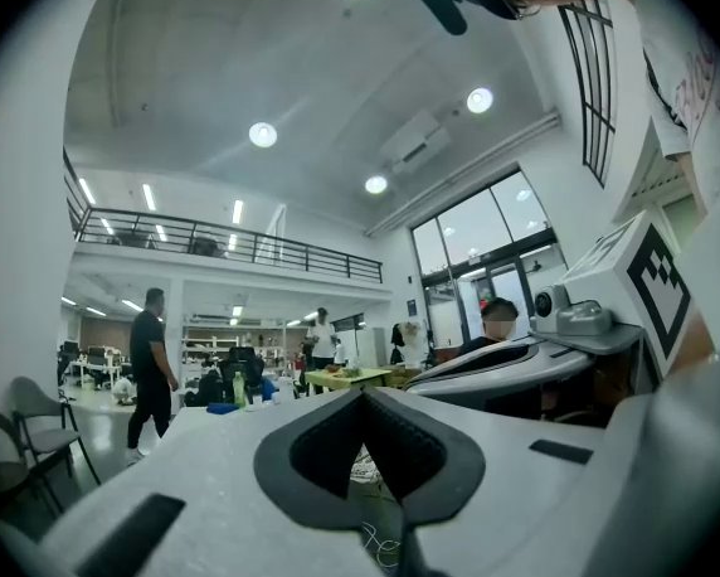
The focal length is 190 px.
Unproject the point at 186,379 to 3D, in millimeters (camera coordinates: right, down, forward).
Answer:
(-2966, 1552, 2378)

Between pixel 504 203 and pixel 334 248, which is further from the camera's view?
pixel 334 248

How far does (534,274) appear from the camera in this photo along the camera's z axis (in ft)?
10.650

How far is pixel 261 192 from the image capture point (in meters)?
4.418

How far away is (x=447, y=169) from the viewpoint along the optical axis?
4289 millimetres

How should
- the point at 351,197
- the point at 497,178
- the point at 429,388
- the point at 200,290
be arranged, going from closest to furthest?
the point at 429,388 → the point at 200,290 → the point at 497,178 → the point at 351,197

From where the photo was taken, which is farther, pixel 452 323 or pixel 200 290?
pixel 452 323

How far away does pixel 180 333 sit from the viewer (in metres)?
2.439

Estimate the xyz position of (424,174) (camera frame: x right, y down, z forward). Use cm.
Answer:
(175.7, -309.9, 461.1)

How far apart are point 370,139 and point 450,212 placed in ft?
9.339

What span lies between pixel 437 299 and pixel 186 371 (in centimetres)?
577.0

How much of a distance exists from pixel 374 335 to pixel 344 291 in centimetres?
173.8

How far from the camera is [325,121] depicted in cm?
332.0

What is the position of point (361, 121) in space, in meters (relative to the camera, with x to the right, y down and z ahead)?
(0.053, -3.641, 3.396)

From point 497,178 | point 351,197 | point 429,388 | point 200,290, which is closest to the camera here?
point 429,388

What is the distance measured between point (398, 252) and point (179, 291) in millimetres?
5472

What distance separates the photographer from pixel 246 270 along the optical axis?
3.388 meters

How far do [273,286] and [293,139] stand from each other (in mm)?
3405

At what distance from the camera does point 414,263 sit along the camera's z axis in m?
5.346

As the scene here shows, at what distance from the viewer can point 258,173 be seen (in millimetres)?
4119

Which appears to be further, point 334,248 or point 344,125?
point 334,248

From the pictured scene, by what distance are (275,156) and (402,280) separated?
4719mm

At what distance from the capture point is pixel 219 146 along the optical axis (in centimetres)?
332.7
